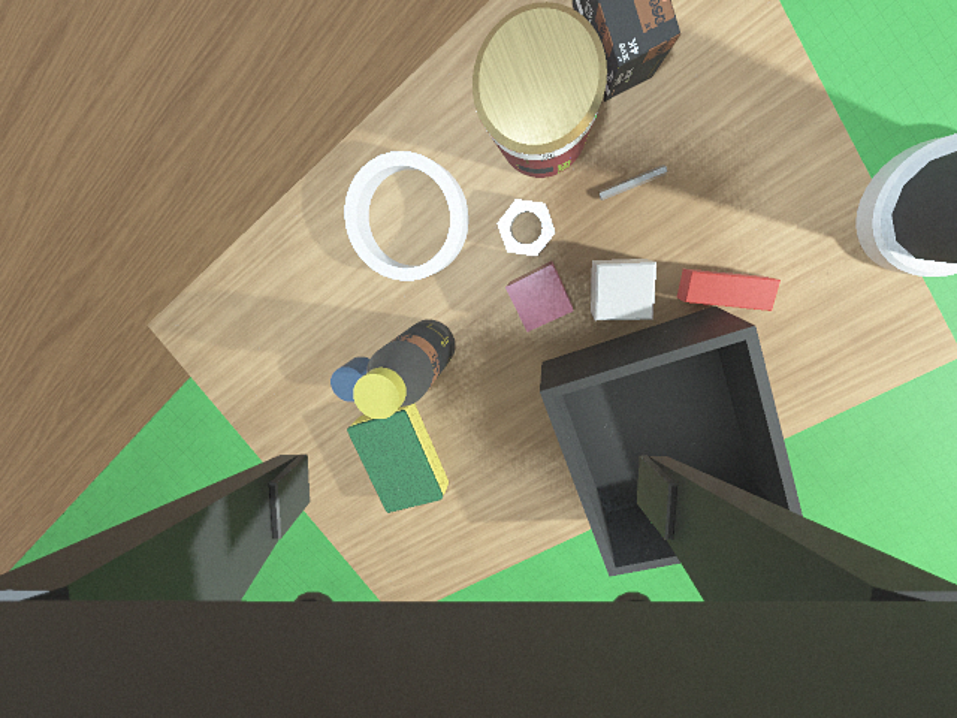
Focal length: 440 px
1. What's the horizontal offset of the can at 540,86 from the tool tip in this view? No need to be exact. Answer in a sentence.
Centering the tool tip on the can at 540,86 calls for a sideways translation of 32 mm to the right.
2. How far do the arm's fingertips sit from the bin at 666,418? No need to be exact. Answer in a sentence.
The bin at 666,418 is located 296 mm from the end effector's fingertips.
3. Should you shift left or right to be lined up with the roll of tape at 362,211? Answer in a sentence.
Relative to the end effector, the roll of tape at 362,211 falls on the left.
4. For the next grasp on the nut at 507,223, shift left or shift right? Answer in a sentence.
For alignment with the nut at 507,223, the direction of travel is right.
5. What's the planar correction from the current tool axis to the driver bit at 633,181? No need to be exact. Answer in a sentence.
Along its own axes, the gripper should go toward the driver bit at 633,181 by 117 mm to the right and 133 mm up.
